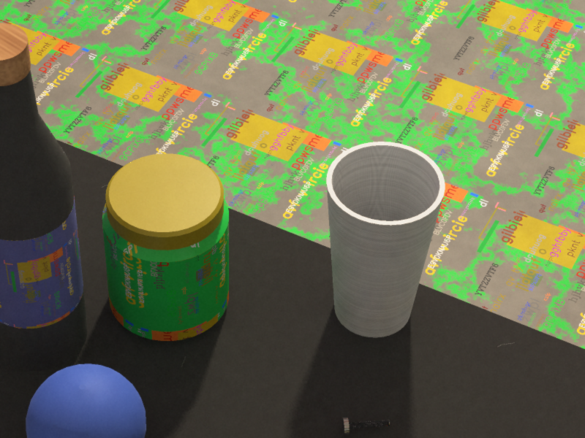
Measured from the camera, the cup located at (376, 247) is 878 millimetres away.
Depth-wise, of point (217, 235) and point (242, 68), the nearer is point (217, 235).
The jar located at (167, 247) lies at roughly 878 millimetres from the camera.
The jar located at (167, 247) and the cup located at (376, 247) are 120 millimetres apart.
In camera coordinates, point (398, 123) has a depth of 2239 millimetres.
